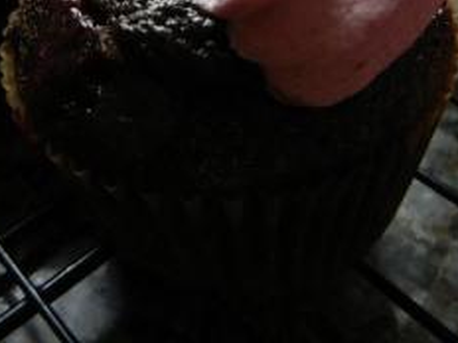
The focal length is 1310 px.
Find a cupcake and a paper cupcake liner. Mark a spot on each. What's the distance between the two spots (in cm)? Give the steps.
Cupcake: at (247, 62), depth: about 19.8 cm
Paper cupcake liner: at (259, 217), depth: about 20.7 cm
Gap in the image plane: about 2.5 cm
Depth gap = 20.7 - 19.8 = 0.9 cm
Total distance = sqrt(gap in the image plane^2 + depth gap^2) = sqrt(2.5^2 + 0.9^2) = 2.7 cm
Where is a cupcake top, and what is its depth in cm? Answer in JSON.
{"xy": [178, 60], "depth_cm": 20.1}
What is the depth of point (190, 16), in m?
0.202
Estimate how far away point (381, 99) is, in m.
0.204
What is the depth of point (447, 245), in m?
0.247
